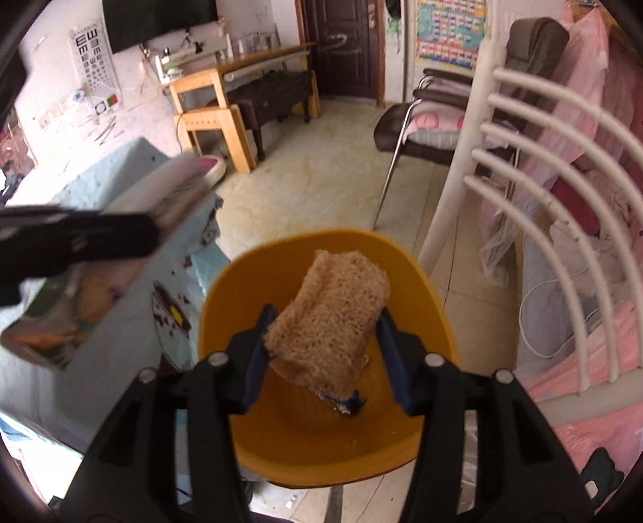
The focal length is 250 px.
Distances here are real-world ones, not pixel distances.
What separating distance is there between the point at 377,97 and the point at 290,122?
3.102ft

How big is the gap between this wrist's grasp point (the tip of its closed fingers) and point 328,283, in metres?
0.025

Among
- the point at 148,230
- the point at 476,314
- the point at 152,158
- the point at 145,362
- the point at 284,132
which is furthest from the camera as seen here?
the point at 284,132

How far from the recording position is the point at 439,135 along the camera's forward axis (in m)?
0.657

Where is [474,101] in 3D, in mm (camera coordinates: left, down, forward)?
(-163, -169, 198)

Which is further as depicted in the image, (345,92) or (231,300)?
(345,92)

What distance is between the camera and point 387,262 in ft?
0.819

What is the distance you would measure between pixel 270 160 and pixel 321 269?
64.53 inches

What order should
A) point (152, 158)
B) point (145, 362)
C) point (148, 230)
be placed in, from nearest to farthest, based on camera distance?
point (148, 230) → point (145, 362) → point (152, 158)

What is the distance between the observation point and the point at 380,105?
2.135 metres

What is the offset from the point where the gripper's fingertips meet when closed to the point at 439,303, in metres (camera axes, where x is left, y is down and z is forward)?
(-0.094, 0.004, 0.061)

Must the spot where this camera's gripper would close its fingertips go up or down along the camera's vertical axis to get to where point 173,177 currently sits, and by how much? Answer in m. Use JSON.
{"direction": "up", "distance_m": 0.073}

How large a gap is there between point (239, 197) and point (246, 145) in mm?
354

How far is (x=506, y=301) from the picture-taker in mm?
821

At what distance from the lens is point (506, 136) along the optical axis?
0.183 m

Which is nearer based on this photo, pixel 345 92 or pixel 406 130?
pixel 406 130

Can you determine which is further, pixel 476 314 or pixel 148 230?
pixel 476 314

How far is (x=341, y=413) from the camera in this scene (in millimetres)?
304

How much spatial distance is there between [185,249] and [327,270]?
34.7 centimetres

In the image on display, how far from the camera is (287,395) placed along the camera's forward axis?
12.62 inches

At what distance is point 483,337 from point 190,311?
36.41 inches

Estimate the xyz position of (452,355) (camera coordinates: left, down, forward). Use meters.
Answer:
(-0.098, 0.078, 0.162)

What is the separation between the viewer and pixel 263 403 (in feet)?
0.873

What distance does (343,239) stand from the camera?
10.06 inches

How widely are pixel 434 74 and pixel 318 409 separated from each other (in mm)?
1346

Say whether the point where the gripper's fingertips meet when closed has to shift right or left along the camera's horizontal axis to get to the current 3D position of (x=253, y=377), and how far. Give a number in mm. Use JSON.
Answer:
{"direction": "left", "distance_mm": 25}

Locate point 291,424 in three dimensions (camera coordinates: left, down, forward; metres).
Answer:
(0.047, 0.235, 0.284)
